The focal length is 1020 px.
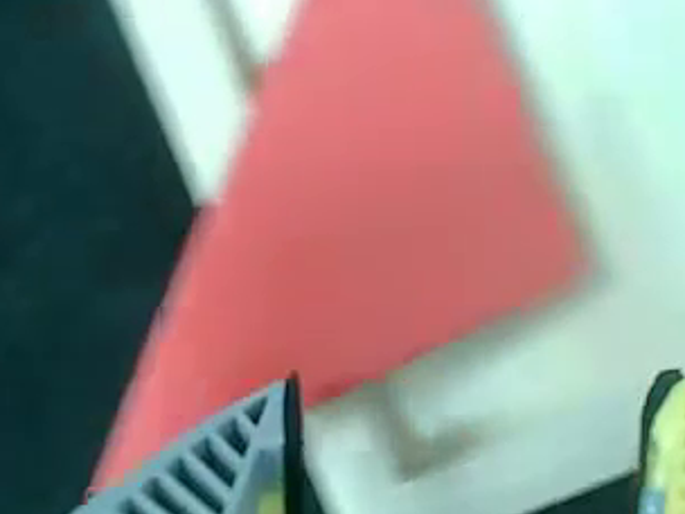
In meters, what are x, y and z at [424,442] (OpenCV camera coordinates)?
(0.012, 0.026, 0.144)

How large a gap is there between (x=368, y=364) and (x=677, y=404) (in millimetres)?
41

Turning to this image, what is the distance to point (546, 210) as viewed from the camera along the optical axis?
0.139 m

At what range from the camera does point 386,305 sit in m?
0.139

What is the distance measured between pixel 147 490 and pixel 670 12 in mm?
93

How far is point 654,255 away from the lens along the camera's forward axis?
14.0 cm

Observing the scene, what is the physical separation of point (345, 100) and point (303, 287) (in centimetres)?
2.6

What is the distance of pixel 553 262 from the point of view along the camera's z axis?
0.139 m

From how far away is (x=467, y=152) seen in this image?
138mm

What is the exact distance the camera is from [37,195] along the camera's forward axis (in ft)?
0.482

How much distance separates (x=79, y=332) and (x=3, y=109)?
0.033 m

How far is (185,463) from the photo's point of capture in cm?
10.9

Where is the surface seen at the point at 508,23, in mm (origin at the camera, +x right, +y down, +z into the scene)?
(23, -32, 140)

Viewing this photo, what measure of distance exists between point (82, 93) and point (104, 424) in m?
0.048

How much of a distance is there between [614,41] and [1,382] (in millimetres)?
99

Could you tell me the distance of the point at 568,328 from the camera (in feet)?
0.465

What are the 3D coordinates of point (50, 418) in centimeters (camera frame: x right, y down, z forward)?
(-4.2, 2.3, 14.9)

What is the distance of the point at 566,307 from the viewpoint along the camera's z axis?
142 mm
